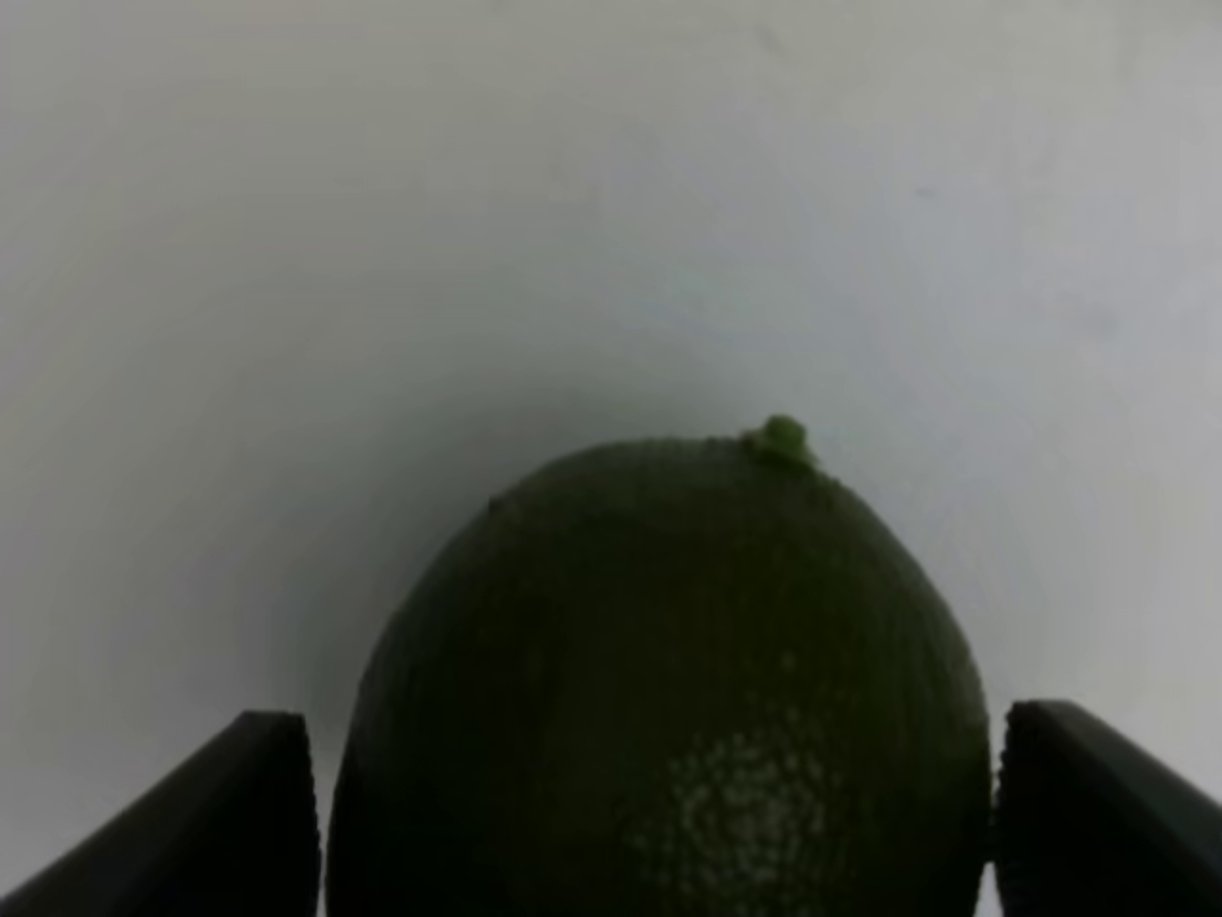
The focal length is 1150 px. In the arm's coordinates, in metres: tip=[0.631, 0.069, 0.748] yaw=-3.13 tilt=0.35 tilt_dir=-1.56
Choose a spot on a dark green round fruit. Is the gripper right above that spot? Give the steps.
Dark green round fruit: pixel (659, 686)
Where the gripper would land: (653, 748)
Offset right in the image: about 0.000 m
Offset up in the image: about 0.014 m
Image right, in the arm's axes = (cos(yaw), sin(yaw)) = (cos(-3.13), sin(-3.13)) = (-1.000, -0.012)
Image up, in the arm's axes = (-sin(yaw), cos(yaw)) = (0.012, -1.000)
Move = offset right * image right + offset up * image up = 0.000 * (-1.000, -0.012) + 0.014 * (0.012, -1.000) = (0.000, -0.014) m
Goal = tip + move = (0.631, 0.069) + (0.000, -0.014) = (0.631, 0.055) m
Length of the move = sqrt(0.000^2 + (-0.014)^2) = 0.014 m
Lined up (within 0.02 m)? 0.014 < 0.02, so yes
